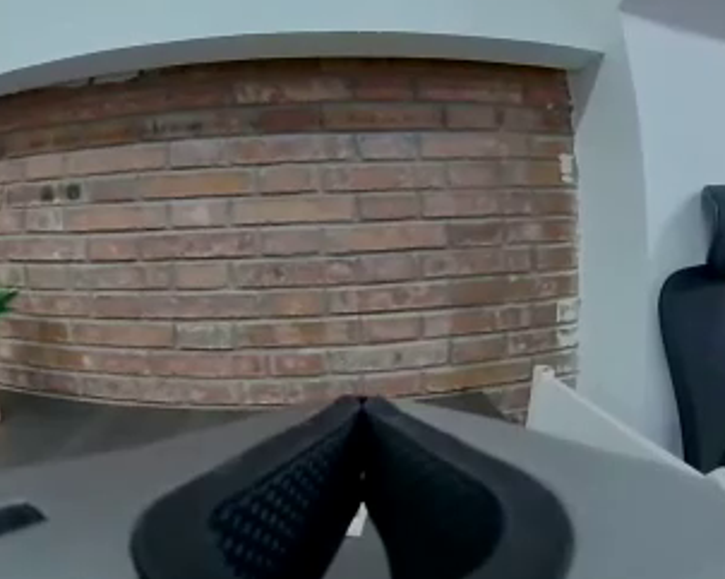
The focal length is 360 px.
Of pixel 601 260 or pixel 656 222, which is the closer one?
pixel 656 222

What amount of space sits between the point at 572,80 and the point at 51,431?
124.2 cm

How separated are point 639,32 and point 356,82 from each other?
1.802 ft

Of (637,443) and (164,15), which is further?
(164,15)

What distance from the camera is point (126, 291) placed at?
2.130 ft

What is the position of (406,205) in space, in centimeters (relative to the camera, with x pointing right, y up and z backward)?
(8.4, 15.7, -66.6)

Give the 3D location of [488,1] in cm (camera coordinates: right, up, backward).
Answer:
(22.0, 48.2, -47.8)

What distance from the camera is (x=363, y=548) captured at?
0.375 metres

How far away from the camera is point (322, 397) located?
715mm

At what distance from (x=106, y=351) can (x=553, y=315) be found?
3.052 ft

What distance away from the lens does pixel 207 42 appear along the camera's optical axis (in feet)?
1.549

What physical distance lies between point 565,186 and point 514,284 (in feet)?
0.778

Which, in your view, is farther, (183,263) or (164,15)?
(183,263)

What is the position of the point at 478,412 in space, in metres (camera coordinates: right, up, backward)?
(0.212, -0.229, -0.655)

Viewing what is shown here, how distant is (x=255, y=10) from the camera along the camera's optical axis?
0.454 meters

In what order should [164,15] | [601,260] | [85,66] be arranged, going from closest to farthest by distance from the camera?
[164,15], [85,66], [601,260]

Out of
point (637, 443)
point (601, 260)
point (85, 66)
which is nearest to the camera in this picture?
point (637, 443)

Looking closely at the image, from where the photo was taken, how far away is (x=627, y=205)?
554 millimetres

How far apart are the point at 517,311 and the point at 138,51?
2.833 ft

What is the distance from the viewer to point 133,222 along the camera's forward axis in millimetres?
627

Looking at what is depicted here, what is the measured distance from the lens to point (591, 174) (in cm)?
63.4

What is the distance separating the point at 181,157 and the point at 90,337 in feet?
1.378

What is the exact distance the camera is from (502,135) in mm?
656
